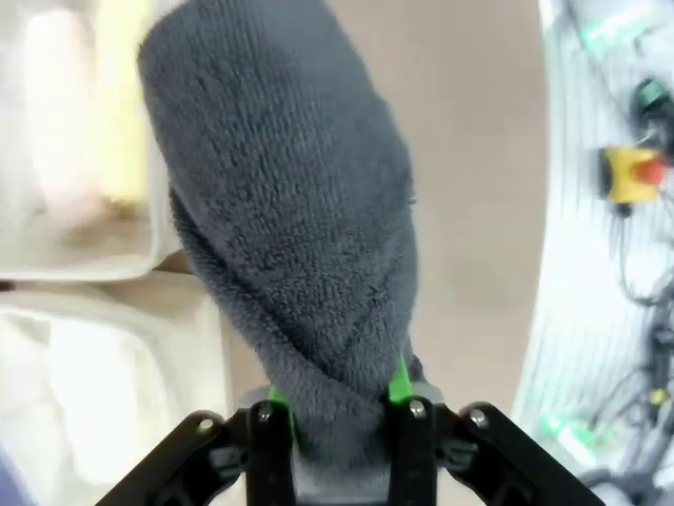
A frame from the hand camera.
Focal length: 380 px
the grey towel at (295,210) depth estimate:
9.3 cm
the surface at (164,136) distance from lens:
8.6 cm
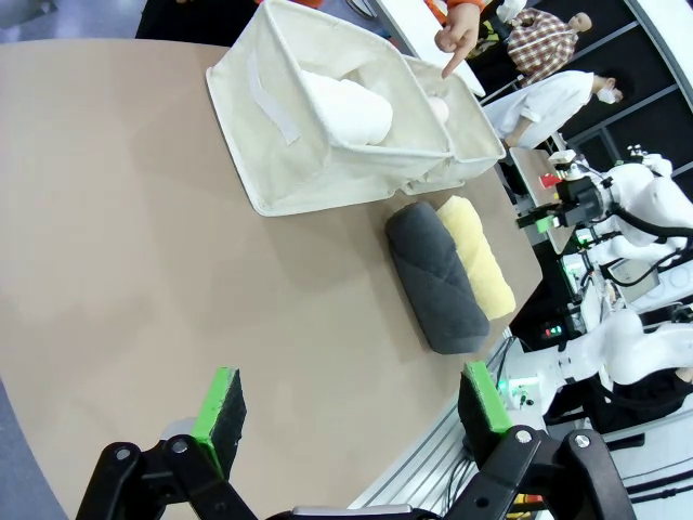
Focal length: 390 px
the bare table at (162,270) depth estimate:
32.7 cm
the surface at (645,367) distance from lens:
70.1 cm
